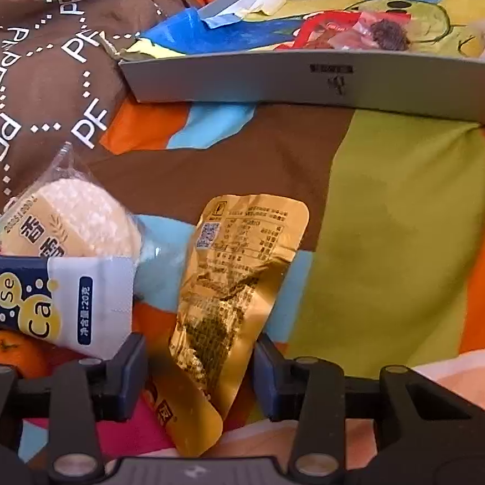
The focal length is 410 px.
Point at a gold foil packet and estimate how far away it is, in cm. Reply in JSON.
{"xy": [246, 240], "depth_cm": 14.3}
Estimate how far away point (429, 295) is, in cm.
13.7
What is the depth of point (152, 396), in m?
0.150
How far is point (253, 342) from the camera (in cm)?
12.7
